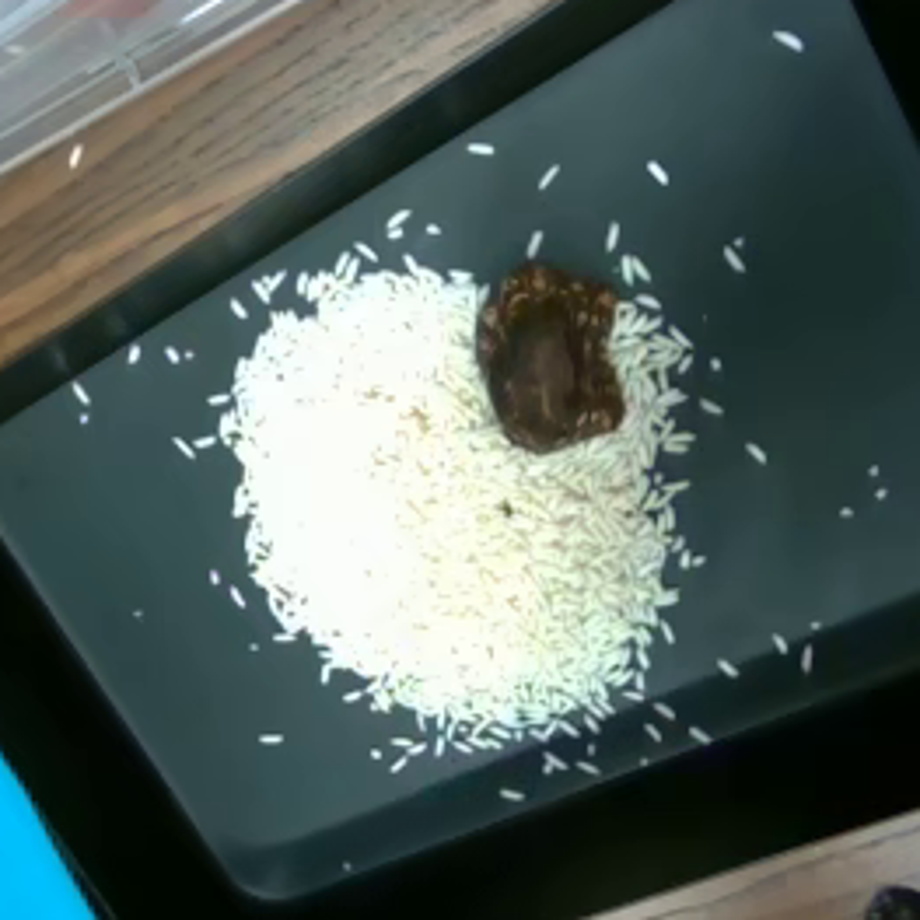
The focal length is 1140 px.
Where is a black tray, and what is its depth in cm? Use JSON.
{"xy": [299, 872], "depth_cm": 34.2}
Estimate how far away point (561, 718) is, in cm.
30.3
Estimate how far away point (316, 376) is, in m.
0.286
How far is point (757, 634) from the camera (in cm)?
28.2
